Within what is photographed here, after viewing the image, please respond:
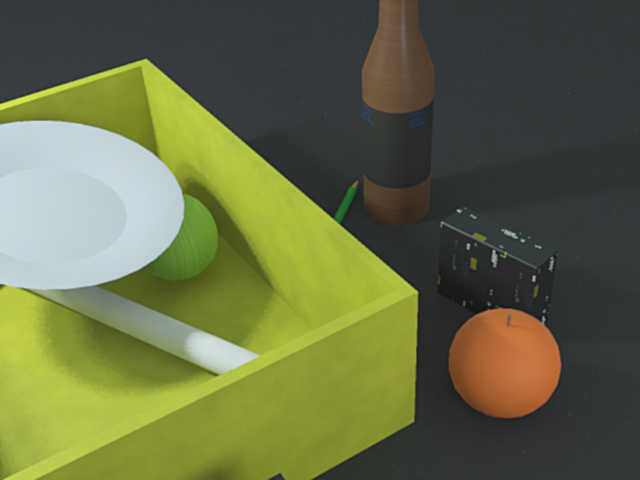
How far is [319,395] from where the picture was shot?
0.572m

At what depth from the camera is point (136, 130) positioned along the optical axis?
2.844ft

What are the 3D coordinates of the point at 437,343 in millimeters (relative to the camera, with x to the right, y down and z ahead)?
(90, 79, 709)

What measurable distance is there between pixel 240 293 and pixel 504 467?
26.1cm

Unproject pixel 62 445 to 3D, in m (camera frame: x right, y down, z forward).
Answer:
(-0.178, 0.142, 0.641)

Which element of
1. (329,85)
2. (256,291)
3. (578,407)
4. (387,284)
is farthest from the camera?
(329,85)

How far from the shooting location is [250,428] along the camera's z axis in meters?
0.551

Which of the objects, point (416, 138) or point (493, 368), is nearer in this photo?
point (493, 368)

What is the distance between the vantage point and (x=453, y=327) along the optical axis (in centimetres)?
72.2

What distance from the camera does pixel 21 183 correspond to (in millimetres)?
741

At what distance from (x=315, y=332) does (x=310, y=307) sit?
15.7 cm

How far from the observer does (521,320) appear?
24.63 inches

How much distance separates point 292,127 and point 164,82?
0.196 metres

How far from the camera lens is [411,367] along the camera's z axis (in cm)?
61.3

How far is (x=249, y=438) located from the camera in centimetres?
55.5

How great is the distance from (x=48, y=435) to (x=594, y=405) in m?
0.384

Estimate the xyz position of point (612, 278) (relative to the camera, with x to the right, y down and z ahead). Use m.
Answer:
(0.240, 0.032, 0.760)

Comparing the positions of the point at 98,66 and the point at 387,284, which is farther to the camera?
the point at 98,66

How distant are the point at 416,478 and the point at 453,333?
142 mm

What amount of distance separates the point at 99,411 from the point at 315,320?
17.2cm

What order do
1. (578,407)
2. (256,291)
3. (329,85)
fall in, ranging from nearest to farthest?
(578,407), (256,291), (329,85)

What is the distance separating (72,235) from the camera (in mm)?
707

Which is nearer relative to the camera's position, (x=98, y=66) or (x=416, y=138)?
(x=416, y=138)
